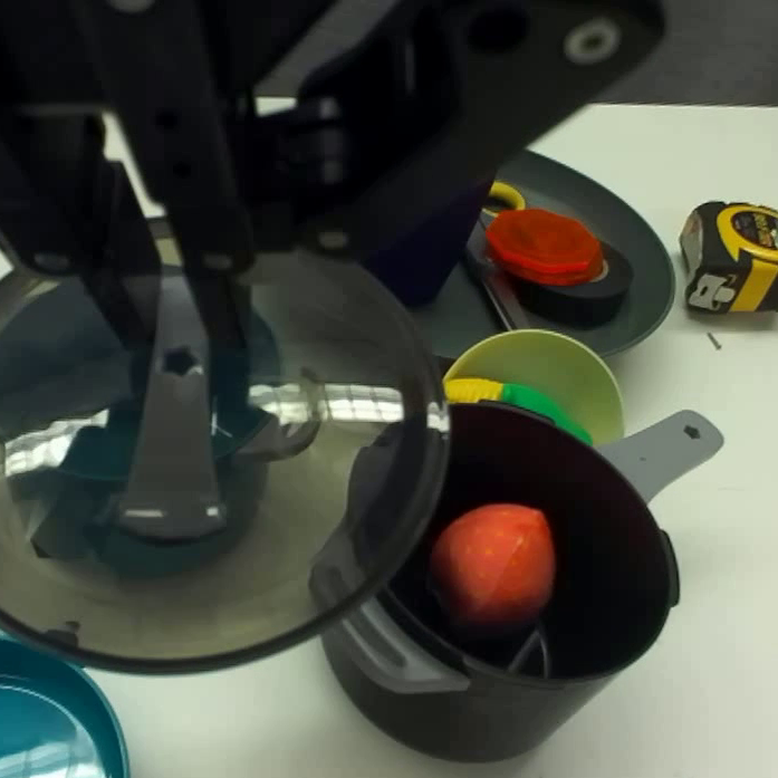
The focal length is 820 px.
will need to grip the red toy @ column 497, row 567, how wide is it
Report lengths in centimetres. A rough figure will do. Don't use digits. five centimetres
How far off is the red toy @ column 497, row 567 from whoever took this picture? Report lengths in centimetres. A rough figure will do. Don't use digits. thirty centimetres
